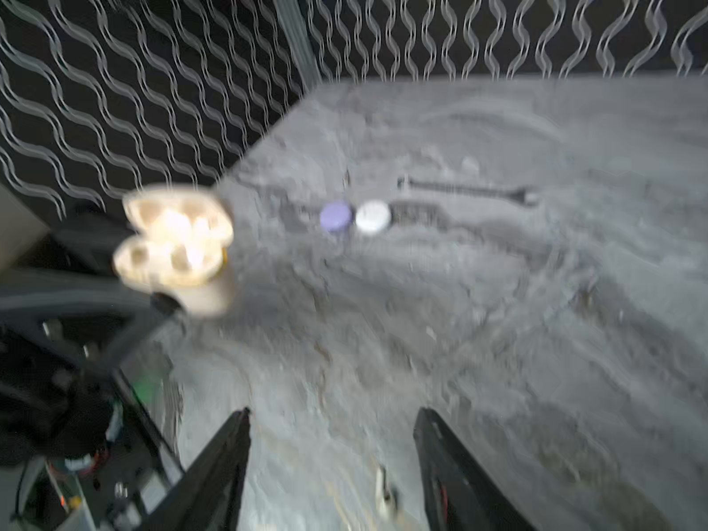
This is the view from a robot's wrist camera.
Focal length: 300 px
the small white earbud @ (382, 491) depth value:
0.245 m
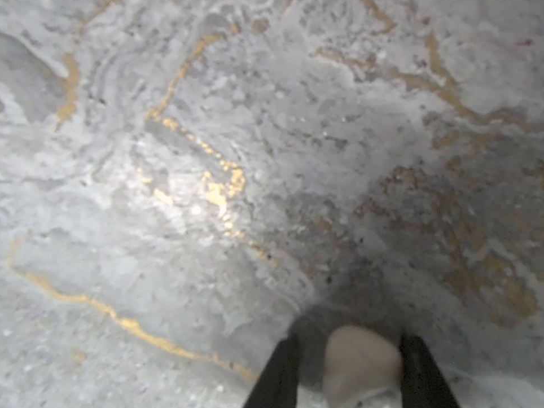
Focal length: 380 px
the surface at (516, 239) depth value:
0.081 m
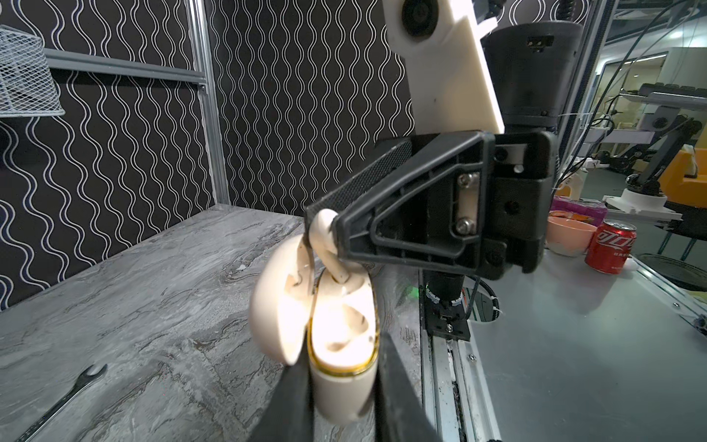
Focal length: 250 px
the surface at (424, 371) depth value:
0.368 m
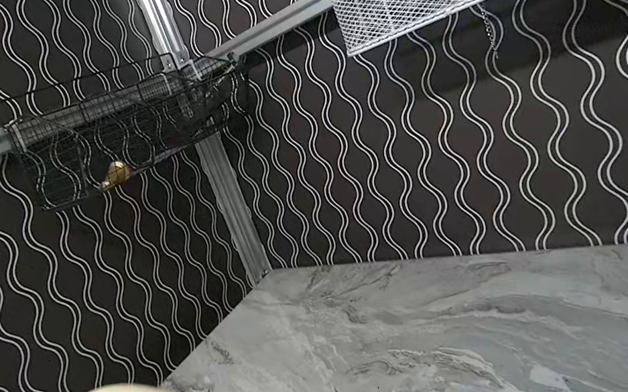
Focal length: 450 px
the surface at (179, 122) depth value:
0.793 m
